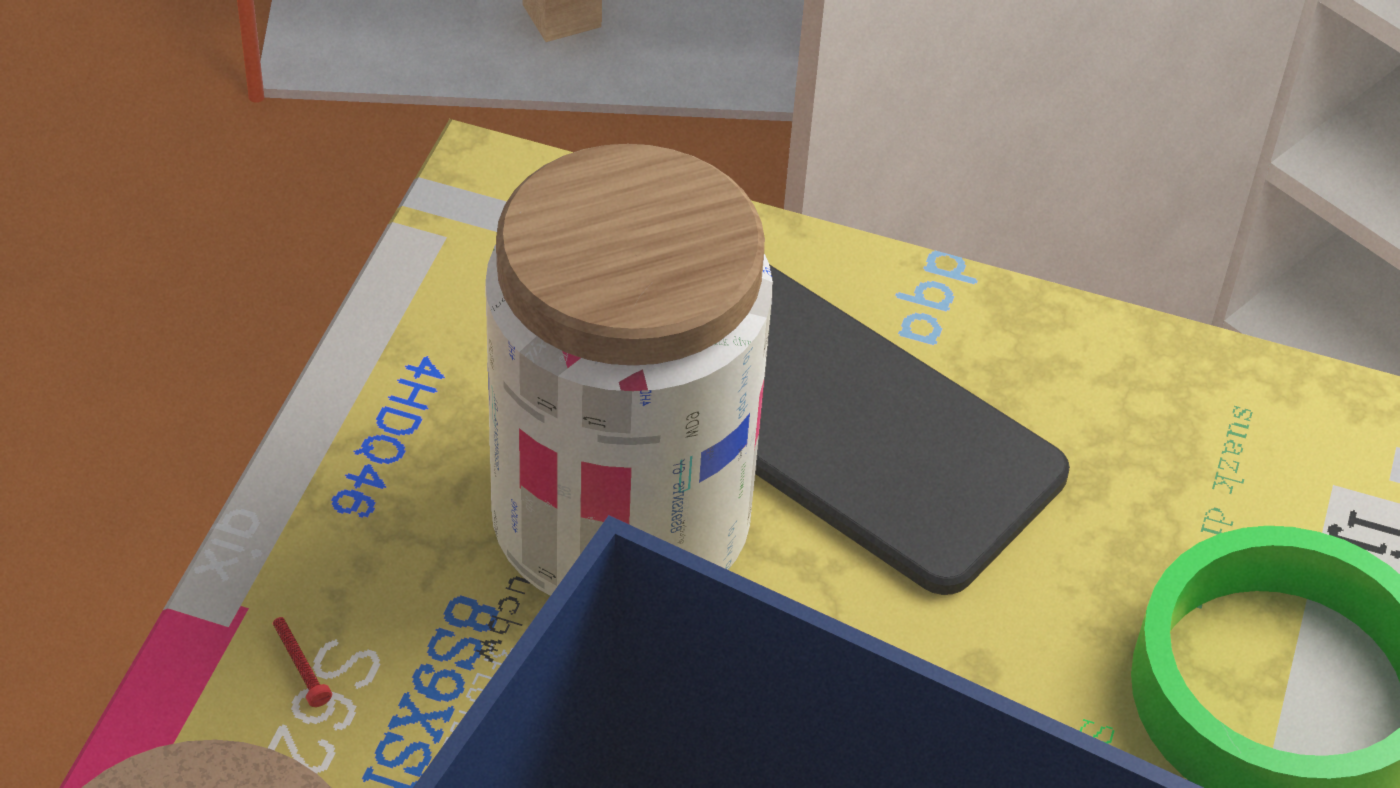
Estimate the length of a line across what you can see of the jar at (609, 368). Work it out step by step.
Physical size ≈ 7.9 cm
Endpoints: (488, 372), (764, 365)
Apparent size = √((764 − 488)² + (372 − 365)²) = 276 px
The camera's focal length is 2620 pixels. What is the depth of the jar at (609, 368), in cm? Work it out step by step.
Depth = focal length × physical size / apparent size = 2620 × 7.9 / 276 = 75.0 cm
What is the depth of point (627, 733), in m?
0.744
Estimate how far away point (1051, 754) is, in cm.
64.9
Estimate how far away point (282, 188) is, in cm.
216.7
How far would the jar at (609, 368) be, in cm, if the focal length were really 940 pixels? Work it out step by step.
Depth = focal length × physical size / apparent size = 940 × 7.9 / 276 = 26.9 cm
